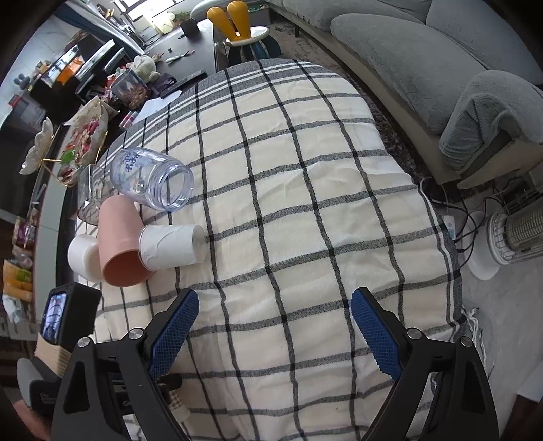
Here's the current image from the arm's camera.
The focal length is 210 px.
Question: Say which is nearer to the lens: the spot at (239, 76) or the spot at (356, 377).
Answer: spot at (356, 377)

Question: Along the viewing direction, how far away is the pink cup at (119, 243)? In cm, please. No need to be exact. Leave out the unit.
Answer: 17

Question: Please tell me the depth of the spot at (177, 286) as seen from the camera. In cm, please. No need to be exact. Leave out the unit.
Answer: 22

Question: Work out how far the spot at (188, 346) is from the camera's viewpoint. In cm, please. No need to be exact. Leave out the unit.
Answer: 20

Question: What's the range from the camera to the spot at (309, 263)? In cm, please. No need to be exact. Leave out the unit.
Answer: 19

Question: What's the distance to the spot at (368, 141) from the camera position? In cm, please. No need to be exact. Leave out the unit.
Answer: 21

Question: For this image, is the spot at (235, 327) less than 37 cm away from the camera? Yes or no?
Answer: yes

